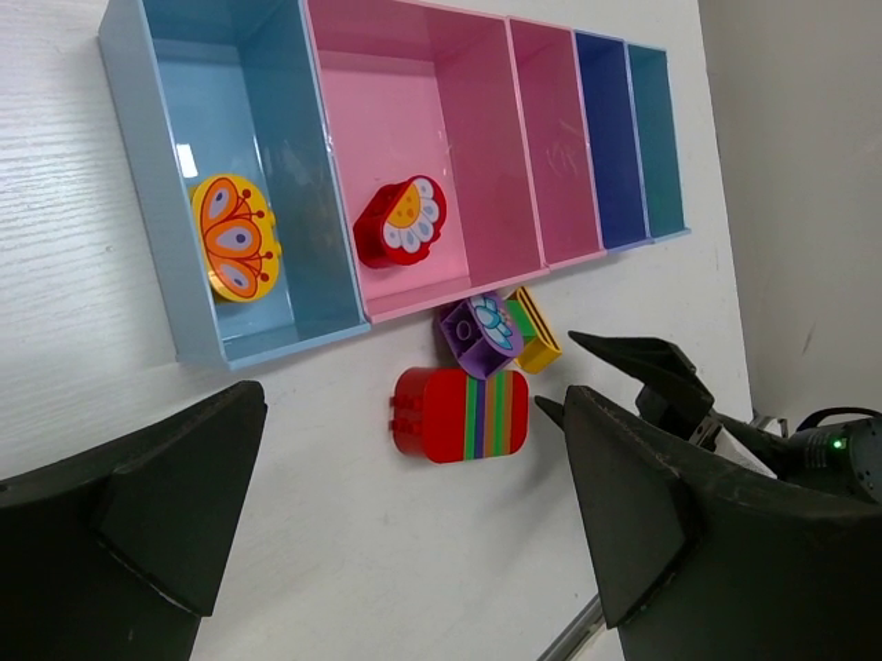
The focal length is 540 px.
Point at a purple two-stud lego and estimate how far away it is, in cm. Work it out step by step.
Pixel: (478, 329)
Endpoints: (453, 350), (512, 318)
Span in the image = √((512 - 453)² + (350 - 318)²) = 67 px
Physical span ≈ 4.8 cm
Distance from the camera = focal length × physical span / span in the image = 540 × 4.8 / 67 = 38.7 cm
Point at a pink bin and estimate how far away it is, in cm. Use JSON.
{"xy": [418, 81], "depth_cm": 38.3}
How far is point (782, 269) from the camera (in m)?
0.804
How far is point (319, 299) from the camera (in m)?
0.297
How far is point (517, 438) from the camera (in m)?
0.412
